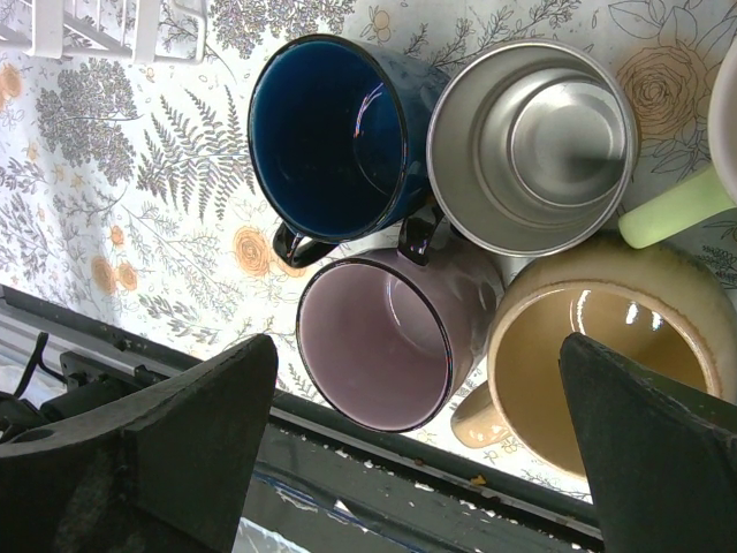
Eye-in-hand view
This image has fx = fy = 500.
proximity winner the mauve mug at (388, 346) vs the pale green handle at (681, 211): The pale green handle
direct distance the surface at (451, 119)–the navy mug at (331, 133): 10.0 centimeters
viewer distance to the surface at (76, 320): 60.8 centimeters
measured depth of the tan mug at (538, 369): 22.2 centimeters
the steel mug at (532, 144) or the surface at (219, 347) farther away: The surface at (219, 347)
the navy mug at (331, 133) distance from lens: 28.4 centimeters
